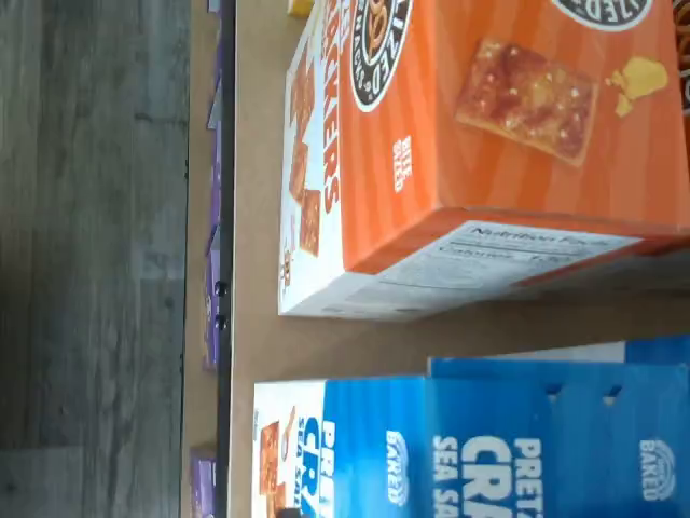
<question>What's the z-distance of point (284, 109) from the camera?</question>
<answer>About 366mm.</answer>
<question>Give me the range from the camera to point (671, 200).</question>
<answer>It's roughly 162mm from the lens.</answer>
<question>What is the direct line distance between point (298, 302) and point (284, 109)?</question>
<answer>Straight line: 128mm.</answer>
